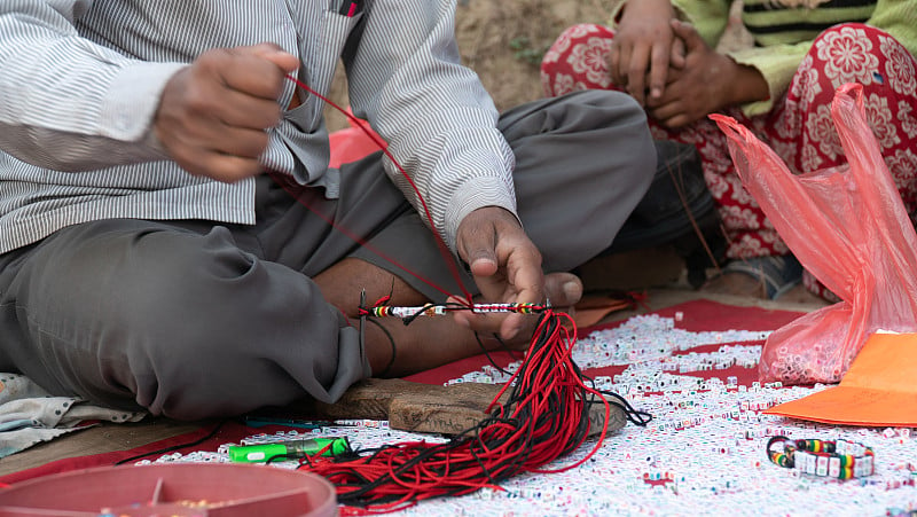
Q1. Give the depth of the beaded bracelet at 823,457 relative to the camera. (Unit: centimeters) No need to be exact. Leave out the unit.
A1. 92

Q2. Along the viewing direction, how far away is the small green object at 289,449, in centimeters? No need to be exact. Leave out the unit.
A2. 100

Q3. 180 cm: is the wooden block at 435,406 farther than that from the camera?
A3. No

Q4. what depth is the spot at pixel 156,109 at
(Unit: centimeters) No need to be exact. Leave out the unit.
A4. 91

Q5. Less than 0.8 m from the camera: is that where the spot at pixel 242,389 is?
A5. No

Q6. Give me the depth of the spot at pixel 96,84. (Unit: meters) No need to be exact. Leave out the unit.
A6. 0.94

